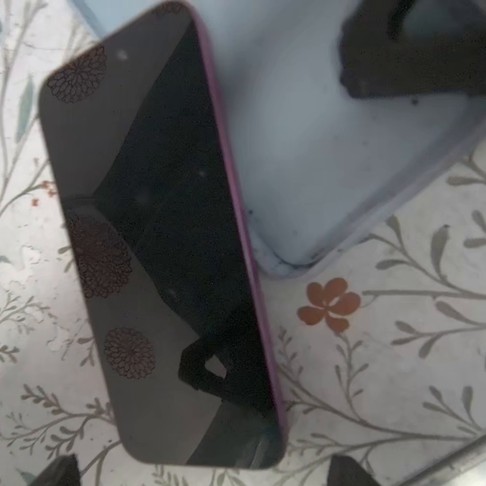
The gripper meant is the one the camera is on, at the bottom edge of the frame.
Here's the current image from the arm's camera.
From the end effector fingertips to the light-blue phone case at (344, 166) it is 0.10 metres.
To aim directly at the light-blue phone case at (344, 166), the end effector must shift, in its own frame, up.
